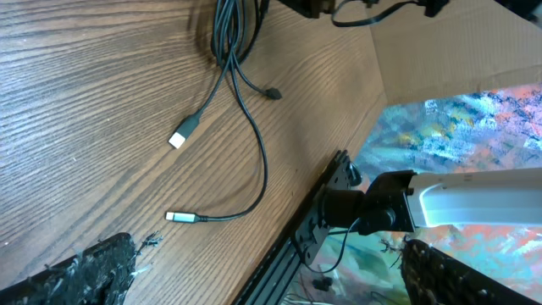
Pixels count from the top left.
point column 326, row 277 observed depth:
159.3 cm
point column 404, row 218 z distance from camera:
36.1 cm
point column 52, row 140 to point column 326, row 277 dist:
164.1 cm
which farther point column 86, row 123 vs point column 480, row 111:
point column 480, row 111
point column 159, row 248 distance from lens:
26.9 cm
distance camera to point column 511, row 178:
30.3 cm
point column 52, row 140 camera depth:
20.8 cm
